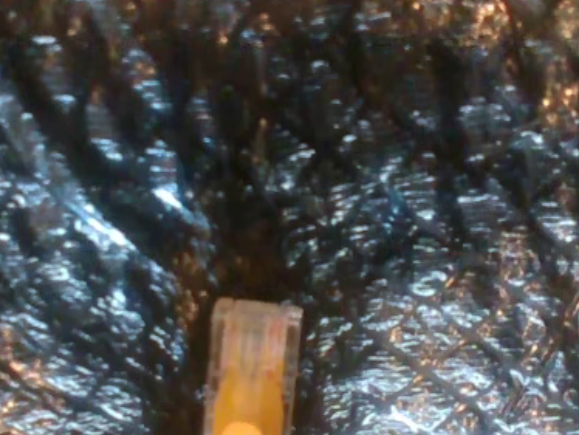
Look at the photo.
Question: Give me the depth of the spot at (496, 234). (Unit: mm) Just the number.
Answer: 129

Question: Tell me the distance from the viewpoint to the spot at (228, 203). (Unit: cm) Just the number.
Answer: 12.1

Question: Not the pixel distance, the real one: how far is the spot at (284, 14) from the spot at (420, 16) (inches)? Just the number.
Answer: 0.6

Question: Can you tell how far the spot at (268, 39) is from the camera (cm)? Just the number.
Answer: 11.2

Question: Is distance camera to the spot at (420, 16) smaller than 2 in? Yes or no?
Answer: no

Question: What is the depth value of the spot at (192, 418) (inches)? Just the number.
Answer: 5.4

